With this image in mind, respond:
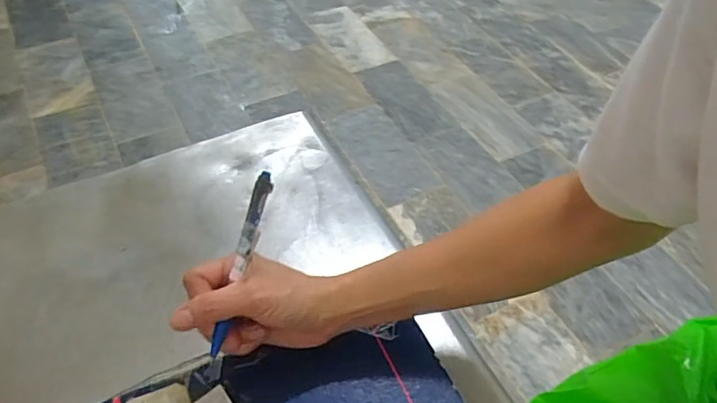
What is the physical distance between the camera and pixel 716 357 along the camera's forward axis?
0.346 meters

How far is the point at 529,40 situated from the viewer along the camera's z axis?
2.051m

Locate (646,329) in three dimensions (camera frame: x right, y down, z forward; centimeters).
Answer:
(69.4, 31.0, 130.0)

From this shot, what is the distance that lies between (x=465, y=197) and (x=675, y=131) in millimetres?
1278

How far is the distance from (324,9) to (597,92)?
1.063m

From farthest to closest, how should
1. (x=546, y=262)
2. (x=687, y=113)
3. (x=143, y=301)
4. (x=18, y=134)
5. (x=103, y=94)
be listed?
1. (x=103, y=94)
2. (x=18, y=134)
3. (x=143, y=301)
4. (x=546, y=262)
5. (x=687, y=113)

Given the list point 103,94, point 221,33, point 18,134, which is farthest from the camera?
point 221,33

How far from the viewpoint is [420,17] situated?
2116mm

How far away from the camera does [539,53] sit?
199.1cm

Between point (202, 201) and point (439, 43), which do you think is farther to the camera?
point (439, 43)

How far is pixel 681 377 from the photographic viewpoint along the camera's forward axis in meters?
0.350

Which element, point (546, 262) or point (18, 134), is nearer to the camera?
point (546, 262)

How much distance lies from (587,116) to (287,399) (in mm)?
1673

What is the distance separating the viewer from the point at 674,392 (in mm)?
349

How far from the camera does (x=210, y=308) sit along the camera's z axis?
0.342m

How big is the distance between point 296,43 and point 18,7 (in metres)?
1.011

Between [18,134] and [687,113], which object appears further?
[18,134]

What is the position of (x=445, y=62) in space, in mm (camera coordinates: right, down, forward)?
(311, -499, 1929)

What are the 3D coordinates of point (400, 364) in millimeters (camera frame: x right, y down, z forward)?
(31, 122, 403)

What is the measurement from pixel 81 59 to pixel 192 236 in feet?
5.298

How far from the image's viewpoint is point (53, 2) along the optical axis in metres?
1.979

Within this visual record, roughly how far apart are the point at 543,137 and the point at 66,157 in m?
1.428

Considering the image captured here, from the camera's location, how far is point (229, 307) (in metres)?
0.346
